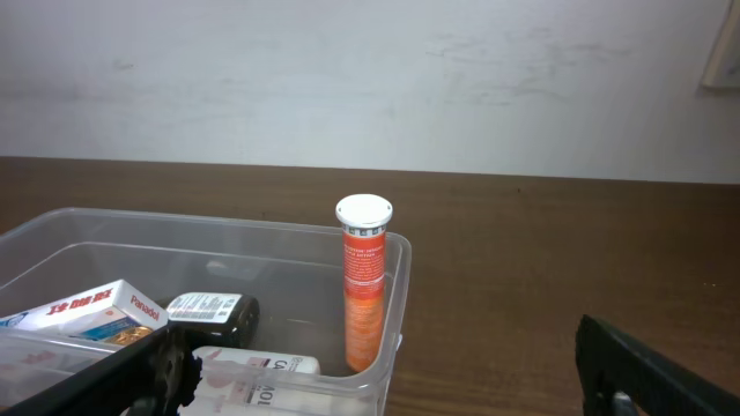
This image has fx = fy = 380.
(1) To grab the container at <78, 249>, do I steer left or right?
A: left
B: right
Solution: A
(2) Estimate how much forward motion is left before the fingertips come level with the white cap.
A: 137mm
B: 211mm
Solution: A
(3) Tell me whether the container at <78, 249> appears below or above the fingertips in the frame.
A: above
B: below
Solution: A
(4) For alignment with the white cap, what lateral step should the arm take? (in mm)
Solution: 3mm to the left.
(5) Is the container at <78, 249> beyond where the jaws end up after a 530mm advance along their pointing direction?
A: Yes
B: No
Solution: B
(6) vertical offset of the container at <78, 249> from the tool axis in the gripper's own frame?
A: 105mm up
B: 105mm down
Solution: B
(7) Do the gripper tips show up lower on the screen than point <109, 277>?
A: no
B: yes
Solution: B
